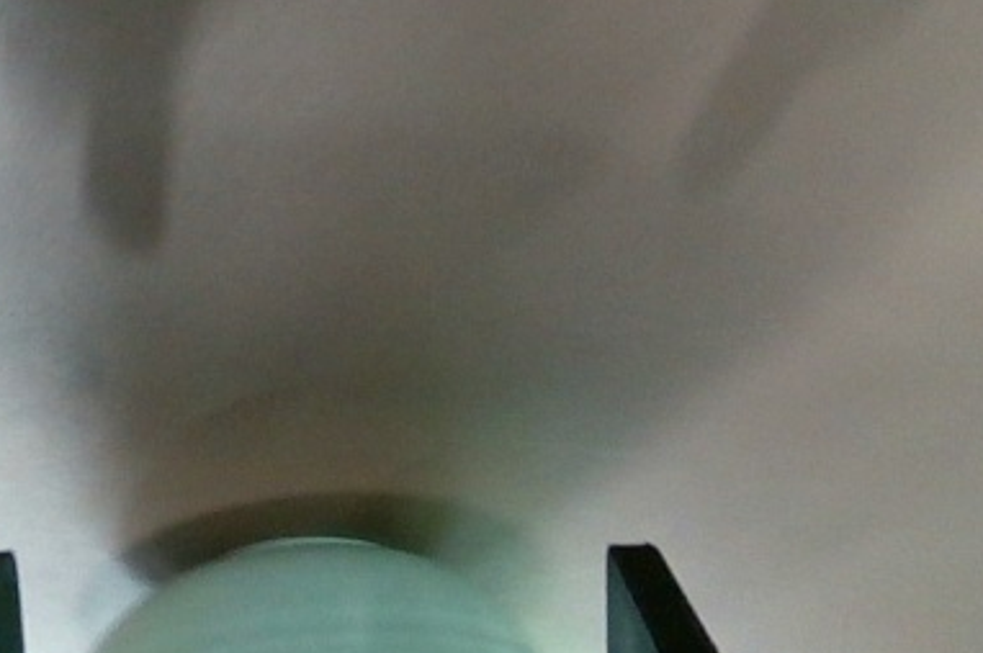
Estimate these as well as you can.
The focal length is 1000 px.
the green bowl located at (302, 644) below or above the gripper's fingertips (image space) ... below
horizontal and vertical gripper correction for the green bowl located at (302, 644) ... left by 0.3 inches; down by 1.7 inches
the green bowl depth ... 8.5 inches
